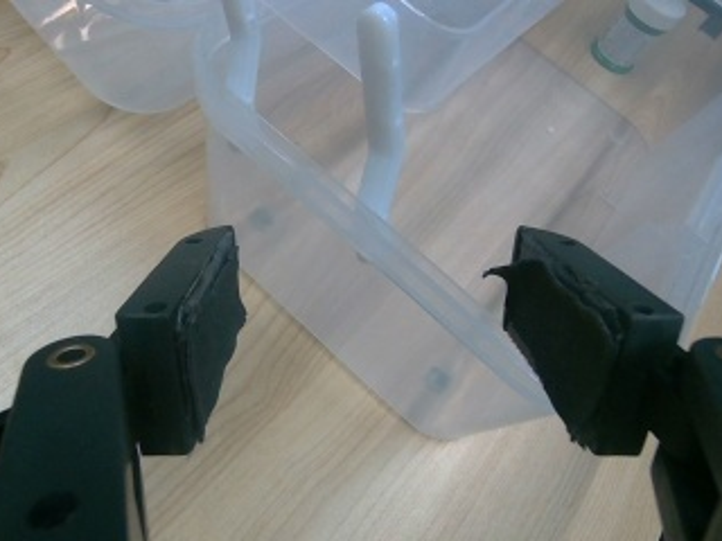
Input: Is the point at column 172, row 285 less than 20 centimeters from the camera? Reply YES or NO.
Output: YES
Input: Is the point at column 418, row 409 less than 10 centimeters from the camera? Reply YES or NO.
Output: NO
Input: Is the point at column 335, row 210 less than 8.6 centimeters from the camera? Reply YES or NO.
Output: NO
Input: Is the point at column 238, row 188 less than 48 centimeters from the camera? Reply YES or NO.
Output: YES
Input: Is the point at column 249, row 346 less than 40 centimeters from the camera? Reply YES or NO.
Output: YES
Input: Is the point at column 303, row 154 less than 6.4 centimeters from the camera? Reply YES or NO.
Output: NO
